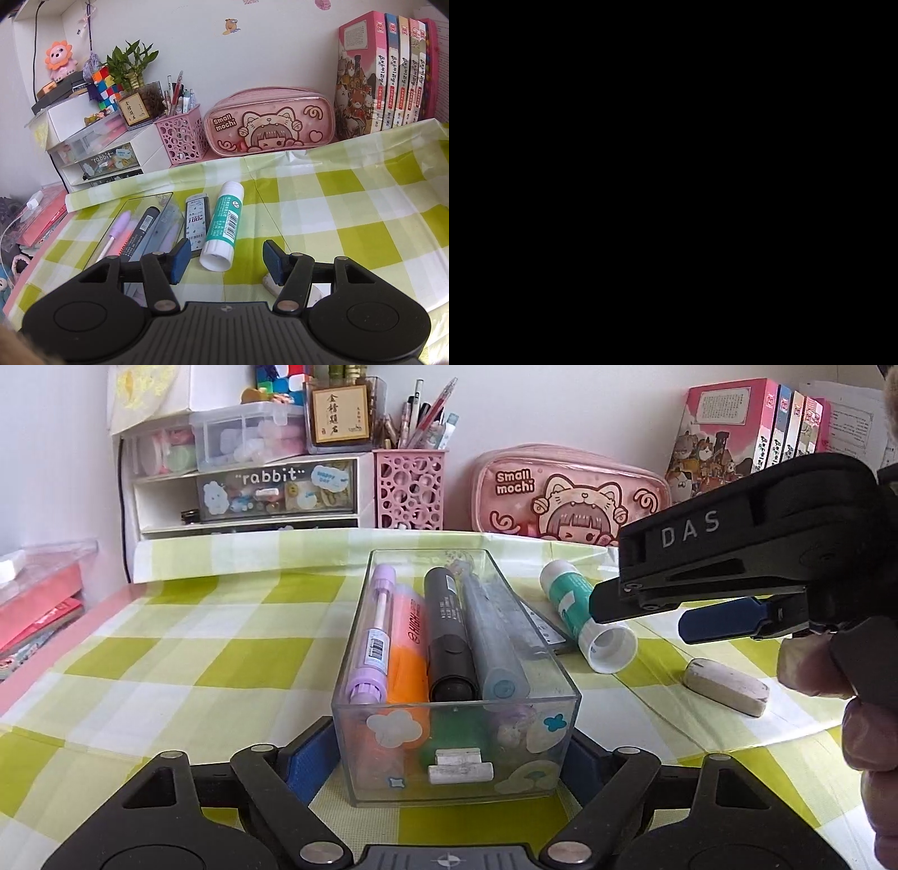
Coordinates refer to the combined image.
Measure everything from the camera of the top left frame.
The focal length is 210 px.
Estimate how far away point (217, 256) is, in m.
0.172
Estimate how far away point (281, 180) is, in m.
0.280
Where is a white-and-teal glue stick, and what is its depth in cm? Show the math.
Location: (224, 227)
Endpoints: (210, 223), (237, 229)
Span in pixels = √((237 - 210)² + (229 - 223)²) = 28 px
Actual span ≈ 2.6 cm
Depth = focal length · actual span / span in pixels = 210 · 2.6 / 28 = 19.5 cm
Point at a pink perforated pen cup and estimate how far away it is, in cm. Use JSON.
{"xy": [181, 140], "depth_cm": 38.6}
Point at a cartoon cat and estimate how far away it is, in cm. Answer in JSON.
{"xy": [269, 125], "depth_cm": 31.9}
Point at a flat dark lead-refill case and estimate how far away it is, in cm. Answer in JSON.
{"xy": [195, 220], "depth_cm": 24.5}
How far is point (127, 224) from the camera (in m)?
0.226
